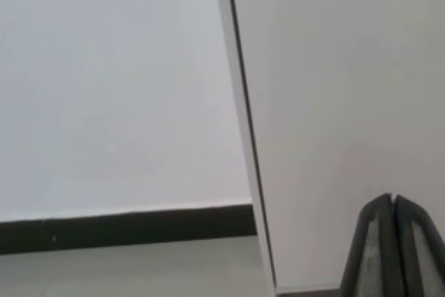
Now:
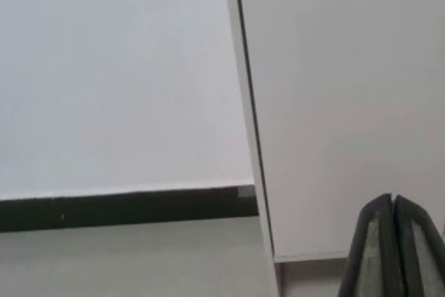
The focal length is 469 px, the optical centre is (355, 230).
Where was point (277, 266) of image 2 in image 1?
[278, 296]
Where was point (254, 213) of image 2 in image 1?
[253, 232]
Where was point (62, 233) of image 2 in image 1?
[53, 255]
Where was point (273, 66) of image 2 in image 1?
[273, 91]
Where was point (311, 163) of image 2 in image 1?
[315, 192]
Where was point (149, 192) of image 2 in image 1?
[144, 212]
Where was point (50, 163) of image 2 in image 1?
[40, 183]
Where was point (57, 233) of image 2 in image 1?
[48, 255]
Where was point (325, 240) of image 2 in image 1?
[329, 269]
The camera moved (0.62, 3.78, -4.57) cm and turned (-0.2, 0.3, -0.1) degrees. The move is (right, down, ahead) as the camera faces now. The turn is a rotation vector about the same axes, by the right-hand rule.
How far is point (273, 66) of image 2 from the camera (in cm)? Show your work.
Same point in image 1: (273, 91)
Lens distortion: small
Corrected for the turn = (273, 91) rotated by (0.2, -0.3, 0.1) degrees = (271, 89)
Shift in y = 89 − 66 = 23 px
Pixels from centre = 89 − 230 = -141 px
Depth = (focal length × move down − pixels from centre × move ahead) ÷ shift = (469 × 3.78 − (-141) × (-4.57)) ÷ 23 = (1772.82 − 644.37) ÷ 23 = 1128.45 ÷ 23 = 49.1 cm
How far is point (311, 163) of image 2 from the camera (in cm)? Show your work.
Same point in image 1: (315, 192)
Lens distortion: small
Corrected for the turn = (315, 192) rotated by (0.2, -0.3, 0.1) degrees = (313, 190)
Shift in y = 190 − 163 = 27 px
Pixels from centre = 190 − 230 = -40 px
Depth = (focal length × move down − pixels from centre × move ahead) ÷ shift = (469 × 3.78 − (-40) × (-4.57)) ÷ 27 = (1772.82 − 182.8) ÷ 27 = 1590.02 ÷ 27 = 58.9 cm
